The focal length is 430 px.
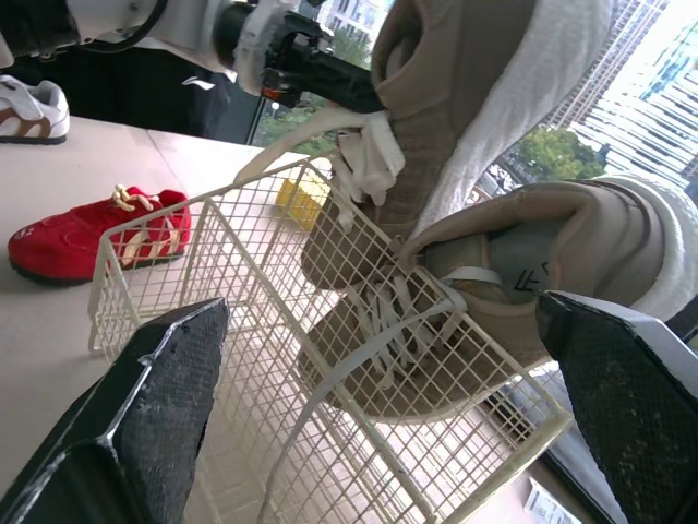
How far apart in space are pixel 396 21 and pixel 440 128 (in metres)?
0.06

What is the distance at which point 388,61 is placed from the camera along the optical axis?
234 mm

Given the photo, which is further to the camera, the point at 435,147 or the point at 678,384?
the point at 435,147

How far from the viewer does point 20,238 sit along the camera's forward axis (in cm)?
34.4

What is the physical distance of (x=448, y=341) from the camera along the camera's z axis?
0.23 metres

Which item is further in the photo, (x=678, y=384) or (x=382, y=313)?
(x=382, y=313)

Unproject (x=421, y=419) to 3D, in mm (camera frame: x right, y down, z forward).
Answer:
(47, 96, 264)

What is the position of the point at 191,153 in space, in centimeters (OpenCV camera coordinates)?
(-23.6, -16.9, 64.7)

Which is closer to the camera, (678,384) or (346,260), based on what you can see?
(678,384)

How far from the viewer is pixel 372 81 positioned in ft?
0.81

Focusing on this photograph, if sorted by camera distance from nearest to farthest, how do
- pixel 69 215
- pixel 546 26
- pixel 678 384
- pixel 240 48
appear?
pixel 678 384 → pixel 546 26 → pixel 240 48 → pixel 69 215

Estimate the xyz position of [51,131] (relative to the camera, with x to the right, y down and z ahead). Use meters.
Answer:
(-0.355, -0.160, 0.510)

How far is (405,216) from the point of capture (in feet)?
0.87

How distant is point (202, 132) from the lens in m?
0.79

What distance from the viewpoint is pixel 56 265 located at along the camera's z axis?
0.34m

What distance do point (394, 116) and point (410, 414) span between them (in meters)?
0.18

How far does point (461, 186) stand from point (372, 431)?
5.83 inches

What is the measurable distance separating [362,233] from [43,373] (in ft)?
0.79

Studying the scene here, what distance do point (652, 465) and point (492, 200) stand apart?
0.16 metres

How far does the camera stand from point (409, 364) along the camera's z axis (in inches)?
10.04

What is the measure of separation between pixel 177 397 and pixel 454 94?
199 mm

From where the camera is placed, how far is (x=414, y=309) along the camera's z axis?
0.24 m

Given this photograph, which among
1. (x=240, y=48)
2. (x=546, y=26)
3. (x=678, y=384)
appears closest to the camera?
(x=678, y=384)
